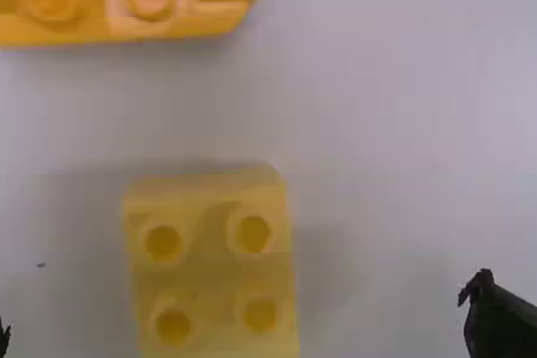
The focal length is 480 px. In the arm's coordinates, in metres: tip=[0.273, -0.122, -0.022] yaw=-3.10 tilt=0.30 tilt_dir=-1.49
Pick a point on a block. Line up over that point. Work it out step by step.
Block: pixel (209, 236)
Where the gripper would land: (234, 313)
Offset right in the image ≈ -0.004 m
Offset up in the image ≈ 0.017 m
Image right, in the arm's axes = (cos(yaw), sin(yaw)) = (cos(-3.10), sin(-3.10)) = (-0.999, -0.042)
Image up, in the arm's axes = (-sin(yaw), cos(yaw)) = (0.042, -0.999)
Move = offset right × image right + offset up × image up = -0.004 × (-0.999, -0.042) + 0.017 × (0.042, -0.999) = (0.005, -0.017) m
New position = tip + move = (0.273, -0.122) + (0.005, -0.017) = (0.278, -0.139) m
Length of the move = √(0.005² + (-0.017)²) = 0.018 m
Lined up before moving (within 0.02 m)? 0.018 < 0.02, so yes
